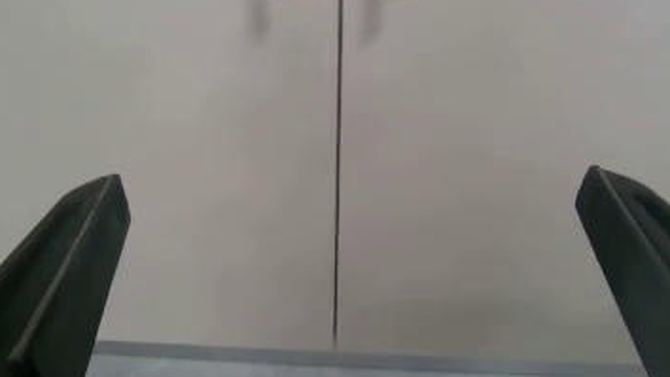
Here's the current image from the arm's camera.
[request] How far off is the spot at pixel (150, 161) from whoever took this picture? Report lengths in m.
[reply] ~0.505 metres
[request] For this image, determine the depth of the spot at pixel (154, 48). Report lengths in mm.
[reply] ~438 millimetres
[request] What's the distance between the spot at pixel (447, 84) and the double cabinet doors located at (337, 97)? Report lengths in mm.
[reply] ~81 millimetres
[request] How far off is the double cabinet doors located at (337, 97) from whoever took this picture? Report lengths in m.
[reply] ~0.467 metres
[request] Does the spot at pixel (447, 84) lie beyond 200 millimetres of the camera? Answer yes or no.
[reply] Yes
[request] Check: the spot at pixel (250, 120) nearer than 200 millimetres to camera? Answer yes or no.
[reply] No
